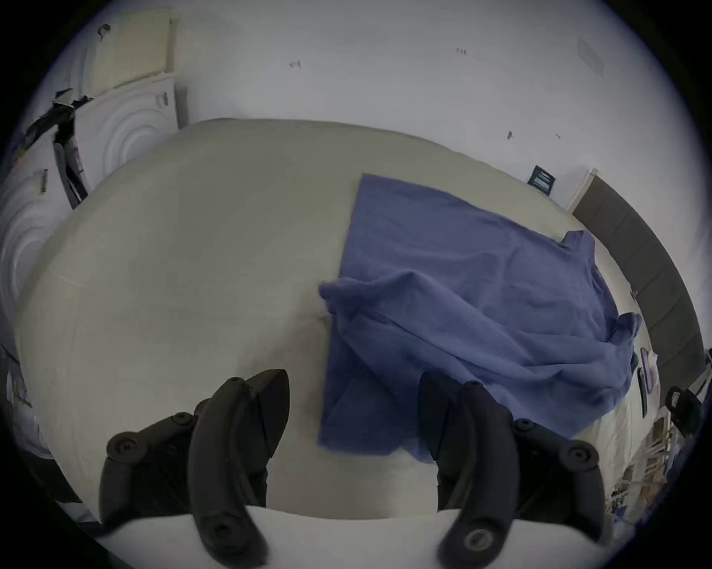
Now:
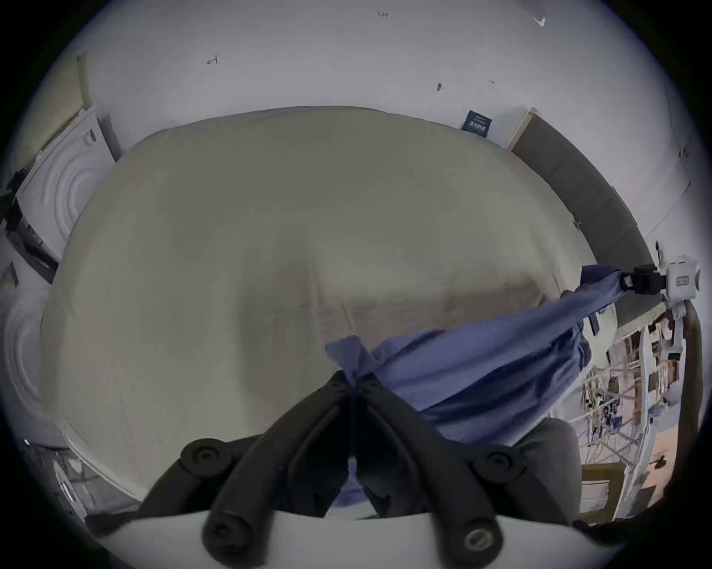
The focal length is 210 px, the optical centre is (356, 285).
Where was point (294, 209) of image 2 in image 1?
[350, 199]
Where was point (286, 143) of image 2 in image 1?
[352, 146]
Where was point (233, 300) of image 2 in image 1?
[218, 287]
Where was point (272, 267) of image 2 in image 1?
[297, 256]
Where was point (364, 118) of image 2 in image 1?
[435, 149]
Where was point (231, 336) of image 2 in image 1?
[191, 342]
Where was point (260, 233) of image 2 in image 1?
[296, 213]
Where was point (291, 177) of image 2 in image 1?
[353, 171]
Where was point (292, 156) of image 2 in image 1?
[357, 156]
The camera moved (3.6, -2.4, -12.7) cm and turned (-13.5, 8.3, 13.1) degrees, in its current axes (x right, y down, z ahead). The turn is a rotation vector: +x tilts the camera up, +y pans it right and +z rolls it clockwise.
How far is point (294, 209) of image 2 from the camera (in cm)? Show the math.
Match in image 1: (350, 199)
Lens distortion: small
Without the rotation = (350, 199) rotated by (13.5, -8.3, -13.1) degrees = (287, 139)
Parallax in y = 139 - 209 = -70 px
Pixels from centre = 139 - 285 = -146 px
Depth = (focal length · move down - pixels from centre · move ahead) / parallax = (210 · (-2.4) - (-146) · (-12.7)) / (-70) = (-504 - 1854.2) / (-70) = -2358.2 / (-70) = 33.7 cm
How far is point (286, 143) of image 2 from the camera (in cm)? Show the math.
Match in image 1: (352, 146)
Lens distortion: too large to triangulate
Depth ≈ 45.6 cm
